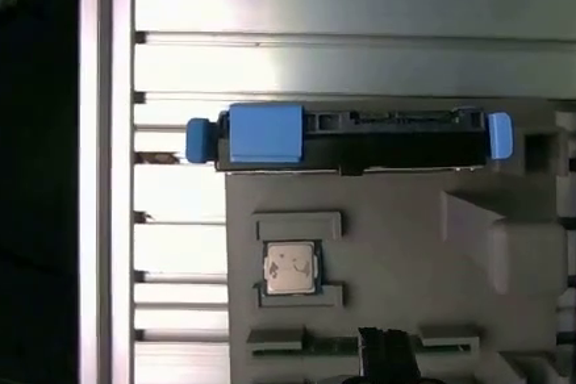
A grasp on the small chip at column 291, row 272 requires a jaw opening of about 1.3 inches.
